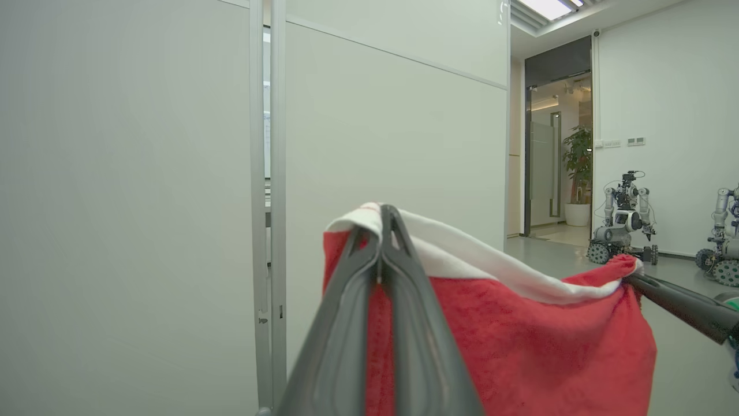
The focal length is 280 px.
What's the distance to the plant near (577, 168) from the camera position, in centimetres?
About 391 cm.
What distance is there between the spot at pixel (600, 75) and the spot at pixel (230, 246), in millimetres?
About 4316 mm.
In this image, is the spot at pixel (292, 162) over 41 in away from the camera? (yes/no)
No.
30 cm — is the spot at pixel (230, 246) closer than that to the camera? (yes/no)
No.
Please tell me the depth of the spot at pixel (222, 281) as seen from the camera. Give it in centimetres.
About 66 cm.
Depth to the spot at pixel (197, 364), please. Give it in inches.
About 25 in.
